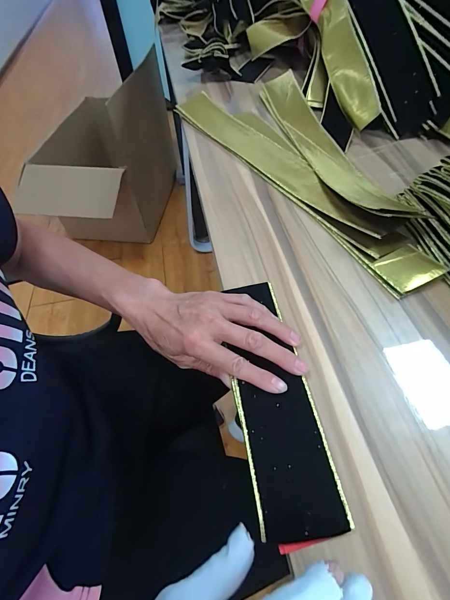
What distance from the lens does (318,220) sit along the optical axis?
377 millimetres

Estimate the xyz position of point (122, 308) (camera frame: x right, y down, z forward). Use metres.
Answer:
(-0.105, 0.009, 0.310)

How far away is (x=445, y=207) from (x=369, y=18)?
388 mm

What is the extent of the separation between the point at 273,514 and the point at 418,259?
0.281 meters

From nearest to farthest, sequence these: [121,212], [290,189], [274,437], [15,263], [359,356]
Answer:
1. [274,437]
2. [359,356]
3. [15,263]
4. [290,189]
5. [121,212]

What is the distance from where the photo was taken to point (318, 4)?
20.60 inches

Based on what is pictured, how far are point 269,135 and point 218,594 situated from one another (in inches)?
22.00

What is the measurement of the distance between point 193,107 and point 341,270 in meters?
0.430

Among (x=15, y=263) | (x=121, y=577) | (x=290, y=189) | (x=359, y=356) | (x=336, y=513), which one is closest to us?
(x=336, y=513)

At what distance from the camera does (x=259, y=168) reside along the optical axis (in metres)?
0.452

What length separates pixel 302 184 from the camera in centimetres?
41.5

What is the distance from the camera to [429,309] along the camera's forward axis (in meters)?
0.300

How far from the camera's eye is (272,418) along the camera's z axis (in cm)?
24.3

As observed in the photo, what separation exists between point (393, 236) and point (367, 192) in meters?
0.081

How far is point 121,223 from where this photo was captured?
1456mm

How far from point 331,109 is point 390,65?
9.6 centimetres

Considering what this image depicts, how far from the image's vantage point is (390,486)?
215 mm

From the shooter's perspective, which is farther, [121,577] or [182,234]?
[182,234]

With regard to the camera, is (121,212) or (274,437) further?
(121,212)

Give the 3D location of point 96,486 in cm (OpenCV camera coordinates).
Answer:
(-13.5, 19.5, 31.6)

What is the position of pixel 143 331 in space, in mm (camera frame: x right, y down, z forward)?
(-82, 32, 301)

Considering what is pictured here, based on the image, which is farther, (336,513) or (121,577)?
(121,577)

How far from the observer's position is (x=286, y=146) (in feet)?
1.572
